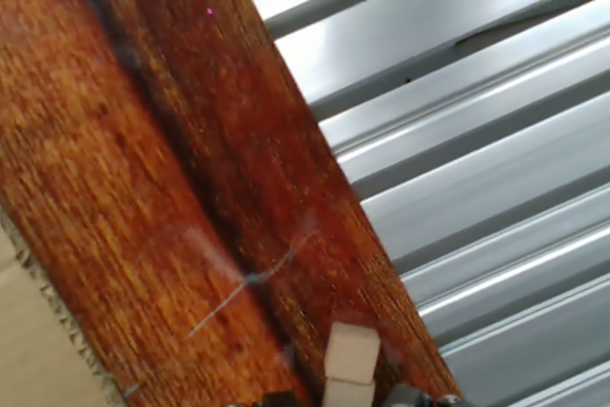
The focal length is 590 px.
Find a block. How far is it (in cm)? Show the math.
Location: (354, 341)
Opposite edges: (346, 381), (357, 326)
Size in the image = √((357 − 346)² + (381 − 326)²) = 56 px
True size ≈ 2.3 cm
Depth = focal length × true size / size in the image = 590 × 2.3 / 56 = 24.2 cm
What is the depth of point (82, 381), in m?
0.260
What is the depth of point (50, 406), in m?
0.259
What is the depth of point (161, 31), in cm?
25.9
